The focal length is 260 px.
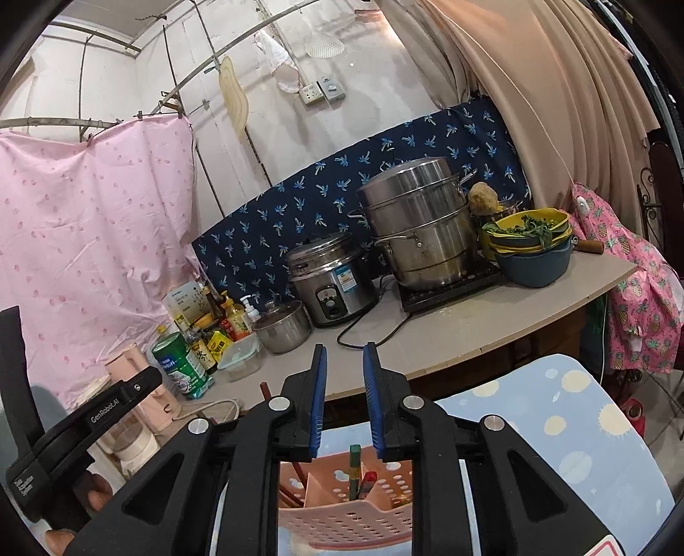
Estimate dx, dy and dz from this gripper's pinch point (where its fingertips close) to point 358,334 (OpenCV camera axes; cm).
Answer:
(4.0, 9.1, 58.9)

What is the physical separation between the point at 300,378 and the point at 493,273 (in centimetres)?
64.8

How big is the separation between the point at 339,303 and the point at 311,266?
13.8 cm

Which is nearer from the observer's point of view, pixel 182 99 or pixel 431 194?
pixel 431 194

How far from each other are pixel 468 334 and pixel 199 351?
0.864 meters

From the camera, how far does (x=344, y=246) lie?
2.616 feet

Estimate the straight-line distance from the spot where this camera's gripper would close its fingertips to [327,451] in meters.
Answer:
0.376

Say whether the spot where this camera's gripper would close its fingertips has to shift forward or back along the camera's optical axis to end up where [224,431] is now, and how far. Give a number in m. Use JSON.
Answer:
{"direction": "back", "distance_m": 0.063}

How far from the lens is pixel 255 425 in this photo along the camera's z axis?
0.064 meters

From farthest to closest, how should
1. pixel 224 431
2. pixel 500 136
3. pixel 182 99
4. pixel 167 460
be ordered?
pixel 182 99, pixel 500 136, pixel 224 431, pixel 167 460

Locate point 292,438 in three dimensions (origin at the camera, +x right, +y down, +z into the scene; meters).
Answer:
(-0.014, 0.042, 0.065)

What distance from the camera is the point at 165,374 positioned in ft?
2.265

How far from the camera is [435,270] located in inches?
25.07

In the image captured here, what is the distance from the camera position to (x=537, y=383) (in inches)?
12.75

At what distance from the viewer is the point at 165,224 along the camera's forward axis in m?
0.907

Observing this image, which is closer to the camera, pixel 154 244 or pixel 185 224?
pixel 154 244

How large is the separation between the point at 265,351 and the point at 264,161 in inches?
31.59

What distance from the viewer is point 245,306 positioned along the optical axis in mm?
1063

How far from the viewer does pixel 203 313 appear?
105.6 cm

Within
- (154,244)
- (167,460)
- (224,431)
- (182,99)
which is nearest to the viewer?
(167,460)

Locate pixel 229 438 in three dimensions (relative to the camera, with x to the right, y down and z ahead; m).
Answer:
(-0.033, 0.044, 0.063)

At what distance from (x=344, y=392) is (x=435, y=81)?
1157 millimetres

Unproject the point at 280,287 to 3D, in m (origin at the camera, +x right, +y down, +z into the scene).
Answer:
(-0.282, 0.000, 1.161)

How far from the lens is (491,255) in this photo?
0.689 metres

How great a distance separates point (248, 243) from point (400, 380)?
109.8 cm

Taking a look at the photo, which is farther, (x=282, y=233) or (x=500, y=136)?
(x=282, y=233)

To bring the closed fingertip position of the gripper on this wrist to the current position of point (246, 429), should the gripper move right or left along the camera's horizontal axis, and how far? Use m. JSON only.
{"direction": "left", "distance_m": 0.028}
